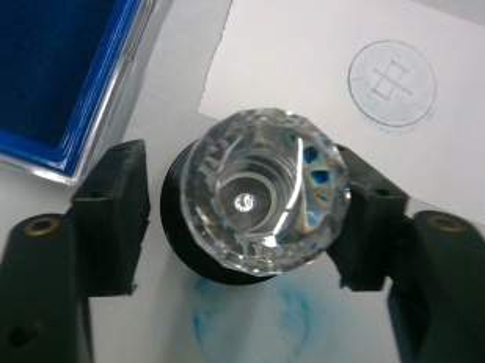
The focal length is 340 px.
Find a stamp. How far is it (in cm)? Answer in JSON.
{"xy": [391, 73], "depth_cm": 14.8}
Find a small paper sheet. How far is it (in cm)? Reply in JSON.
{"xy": [413, 84], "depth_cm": 14.8}
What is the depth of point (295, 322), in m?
0.13
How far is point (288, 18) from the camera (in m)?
0.15
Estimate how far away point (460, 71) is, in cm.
15.0
